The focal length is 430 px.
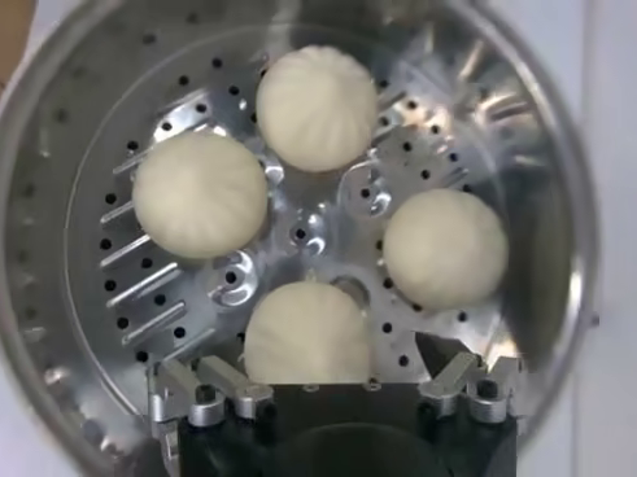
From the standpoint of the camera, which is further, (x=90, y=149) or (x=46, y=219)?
(x=90, y=149)

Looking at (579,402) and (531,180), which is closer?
(531,180)

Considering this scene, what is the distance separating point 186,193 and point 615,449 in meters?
0.456

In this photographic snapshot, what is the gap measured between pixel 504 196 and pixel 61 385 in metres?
0.260

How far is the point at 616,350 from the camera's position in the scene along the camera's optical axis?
1.396 feet

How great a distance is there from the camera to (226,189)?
221mm

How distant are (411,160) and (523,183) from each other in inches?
2.73

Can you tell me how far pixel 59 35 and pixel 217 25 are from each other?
0.337ft

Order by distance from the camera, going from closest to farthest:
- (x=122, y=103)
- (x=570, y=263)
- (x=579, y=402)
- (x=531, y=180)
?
(x=570, y=263)
(x=531, y=180)
(x=122, y=103)
(x=579, y=402)

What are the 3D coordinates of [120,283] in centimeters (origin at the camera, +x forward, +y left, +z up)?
(25.1, 11.8, -2.7)

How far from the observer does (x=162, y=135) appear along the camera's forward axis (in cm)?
27.0

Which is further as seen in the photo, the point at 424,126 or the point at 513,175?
the point at 424,126

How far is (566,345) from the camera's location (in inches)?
8.02

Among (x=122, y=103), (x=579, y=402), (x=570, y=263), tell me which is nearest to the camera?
(x=570, y=263)

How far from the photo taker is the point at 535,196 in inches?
9.38

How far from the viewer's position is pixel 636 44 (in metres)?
0.474

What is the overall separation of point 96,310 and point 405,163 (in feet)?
0.687

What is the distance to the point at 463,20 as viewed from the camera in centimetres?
23.8

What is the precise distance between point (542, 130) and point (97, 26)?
0.236 metres

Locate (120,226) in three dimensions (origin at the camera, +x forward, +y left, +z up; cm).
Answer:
(25.7, 12.0, 0.7)

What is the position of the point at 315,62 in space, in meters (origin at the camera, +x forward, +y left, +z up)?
(0.239, 0.002, 0.098)

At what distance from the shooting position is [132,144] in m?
0.268

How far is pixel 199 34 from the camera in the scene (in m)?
0.274
